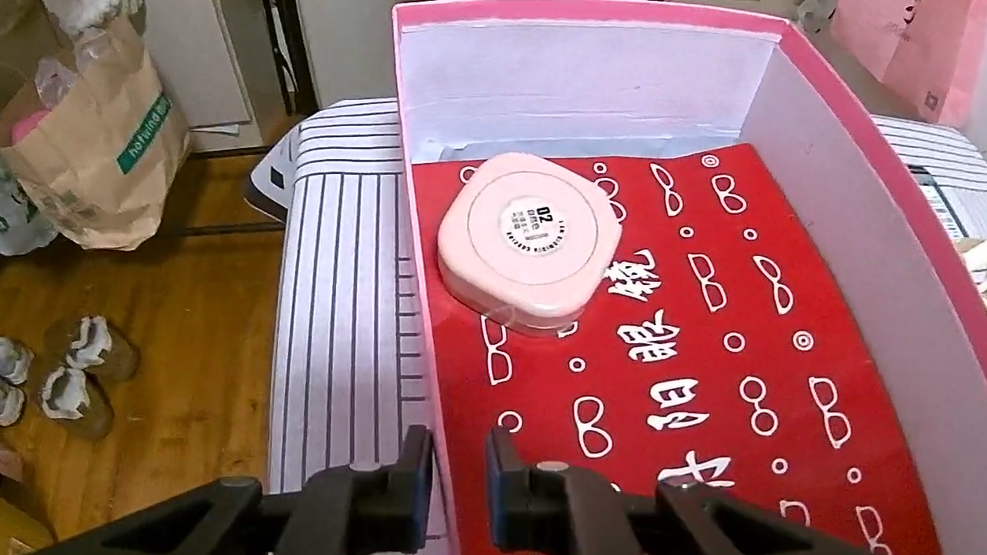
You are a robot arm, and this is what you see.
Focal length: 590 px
Any idea how wide the pink round compact at (526,238) is? I need it in centimeters.
Answer:
Approximately 7.2 cm
How far from the pink round compact at (526,238) is the pink box at (557,78)? I need it in centimeters.
Answer:
Approximately 9.0 cm
Guess how far the pink round compact at (526,238) is from the lens. I need it in centimeters.
Answer:
Approximately 25.1 cm
Let me know the depth of the pink box. I need it in centimeters.
Answer:
Approximately 27.5 cm
